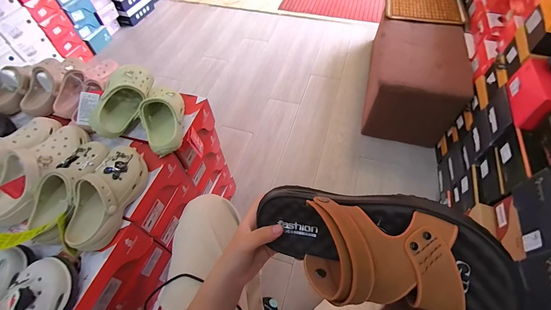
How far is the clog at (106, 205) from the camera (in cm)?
59.0
